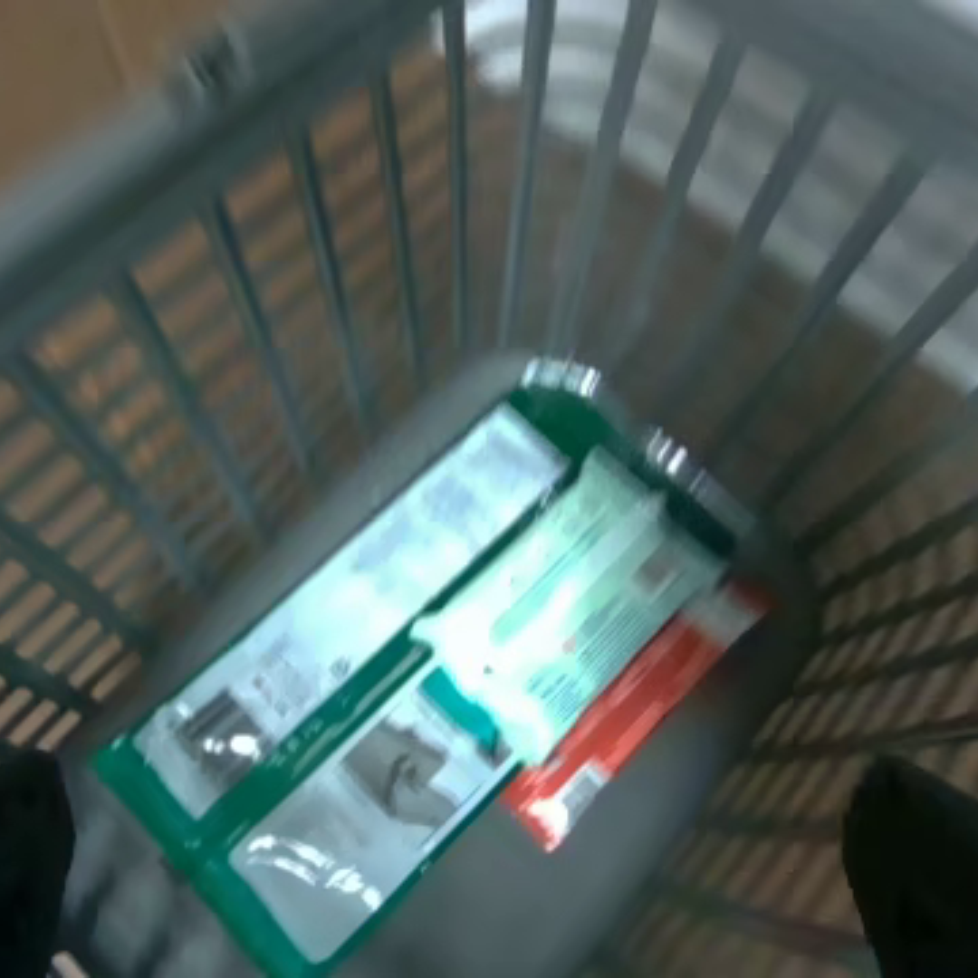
Sideways move to line up with the red packet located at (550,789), please. Measure in inches. Count right as positive. -> +1.7
what is distance of the red packet to the camera
Measure in inches. -> 15.4
